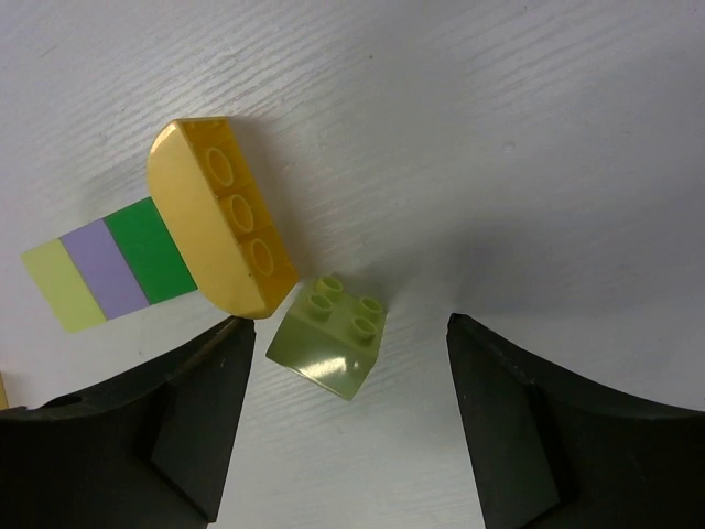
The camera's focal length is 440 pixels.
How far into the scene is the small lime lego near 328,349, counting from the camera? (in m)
0.133 m or so.
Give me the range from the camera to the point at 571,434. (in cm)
6.6 cm from the camera.
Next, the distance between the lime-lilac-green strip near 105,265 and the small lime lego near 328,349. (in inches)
My estimate is 3.0 in.
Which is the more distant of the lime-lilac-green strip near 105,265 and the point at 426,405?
The point at 426,405, it's more distant.
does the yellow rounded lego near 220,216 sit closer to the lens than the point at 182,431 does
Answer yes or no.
no
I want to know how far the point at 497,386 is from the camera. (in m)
Depth: 0.100 m.
